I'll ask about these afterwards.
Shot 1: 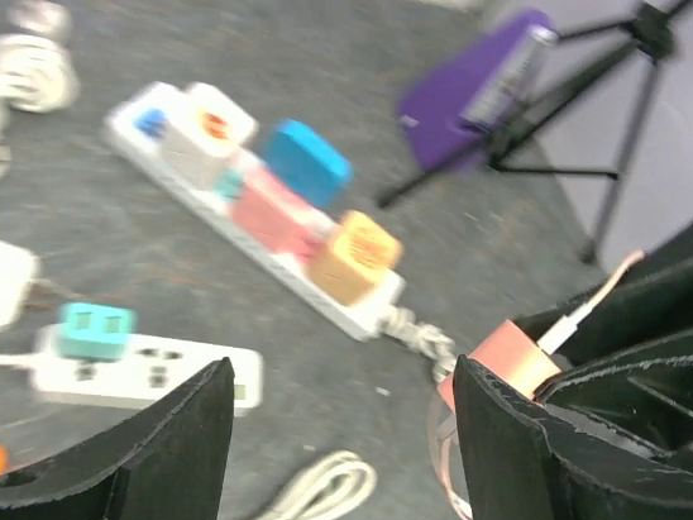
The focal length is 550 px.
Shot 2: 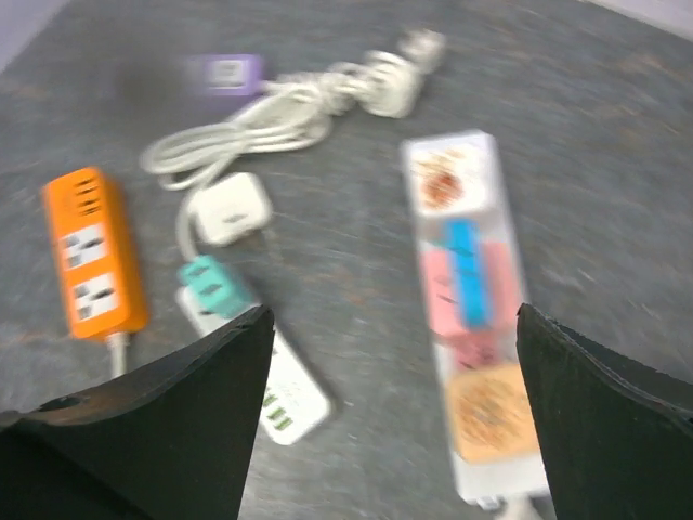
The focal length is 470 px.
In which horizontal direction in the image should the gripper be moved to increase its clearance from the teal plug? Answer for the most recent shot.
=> right
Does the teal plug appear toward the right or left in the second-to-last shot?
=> left
